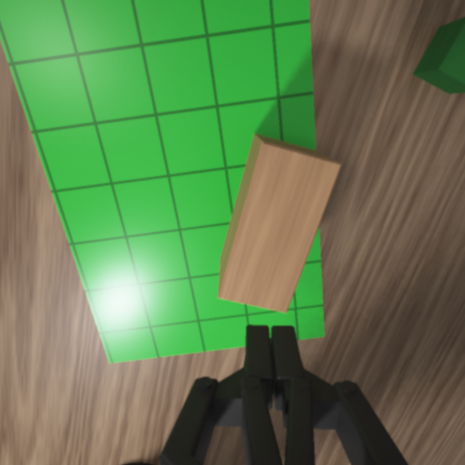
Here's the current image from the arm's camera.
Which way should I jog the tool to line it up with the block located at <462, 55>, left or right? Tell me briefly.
Right, I think.
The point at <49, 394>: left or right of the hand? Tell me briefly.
Confirmed: left.
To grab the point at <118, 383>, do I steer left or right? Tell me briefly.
Left, I think.
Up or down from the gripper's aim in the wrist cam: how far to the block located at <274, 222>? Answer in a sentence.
That's 25mm up, gripper frame.
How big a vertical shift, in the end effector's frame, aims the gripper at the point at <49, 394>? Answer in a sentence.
Shift 181mm down to line up.
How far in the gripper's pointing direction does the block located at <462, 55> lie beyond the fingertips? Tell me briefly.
124mm forward.
